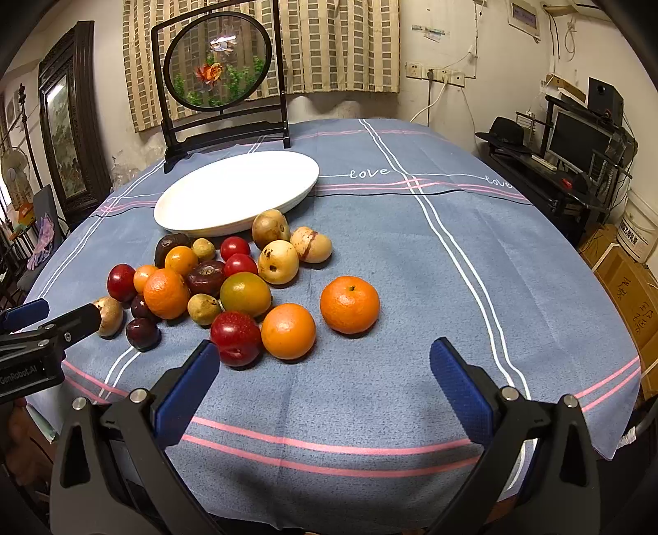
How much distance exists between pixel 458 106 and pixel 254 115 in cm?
109.5

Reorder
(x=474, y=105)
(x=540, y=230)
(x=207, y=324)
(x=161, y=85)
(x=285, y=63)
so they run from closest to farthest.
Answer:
(x=207, y=324) → (x=540, y=230) → (x=161, y=85) → (x=285, y=63) → (x=474, y=105)

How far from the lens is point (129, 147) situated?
1106 mm

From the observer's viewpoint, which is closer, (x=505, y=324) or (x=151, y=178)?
(x=505, y=324)

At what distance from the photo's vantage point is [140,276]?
0.205 meters

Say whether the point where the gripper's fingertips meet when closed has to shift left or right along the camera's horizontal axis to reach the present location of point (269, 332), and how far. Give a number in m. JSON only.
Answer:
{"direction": "left", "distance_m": 0.038}

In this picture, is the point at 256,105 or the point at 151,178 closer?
the point at 151,178

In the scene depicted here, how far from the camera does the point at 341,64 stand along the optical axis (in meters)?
0.902

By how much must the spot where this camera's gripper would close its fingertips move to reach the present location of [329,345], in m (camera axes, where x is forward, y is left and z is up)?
(0.048, -0.002, -0.019)

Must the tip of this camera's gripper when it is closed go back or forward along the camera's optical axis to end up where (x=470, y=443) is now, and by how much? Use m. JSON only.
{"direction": "back", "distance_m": 0.024}

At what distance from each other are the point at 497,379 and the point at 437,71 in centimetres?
142.7

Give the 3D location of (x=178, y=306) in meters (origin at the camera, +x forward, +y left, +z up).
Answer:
(0.189, 0.126, -0.033)

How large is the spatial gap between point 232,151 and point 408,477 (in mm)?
701

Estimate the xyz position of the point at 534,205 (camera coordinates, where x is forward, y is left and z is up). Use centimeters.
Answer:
(74.7, -85.5, 25.9)

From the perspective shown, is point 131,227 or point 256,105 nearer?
point 131,227

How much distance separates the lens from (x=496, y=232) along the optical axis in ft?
0.879

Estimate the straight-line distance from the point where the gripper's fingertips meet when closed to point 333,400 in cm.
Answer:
4.7

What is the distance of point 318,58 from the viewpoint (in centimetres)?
85.3

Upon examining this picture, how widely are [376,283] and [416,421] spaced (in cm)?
12.4

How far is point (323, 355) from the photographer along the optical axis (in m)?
0.170

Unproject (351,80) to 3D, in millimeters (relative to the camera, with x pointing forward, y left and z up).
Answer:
(883, -111, 822)

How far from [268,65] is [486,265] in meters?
0.649

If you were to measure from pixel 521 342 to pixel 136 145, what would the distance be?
1836 millimetres

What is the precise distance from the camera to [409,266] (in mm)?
234

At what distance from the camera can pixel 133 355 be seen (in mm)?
167

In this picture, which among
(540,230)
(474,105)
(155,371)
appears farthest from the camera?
(474,105)

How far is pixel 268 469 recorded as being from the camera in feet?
0.342
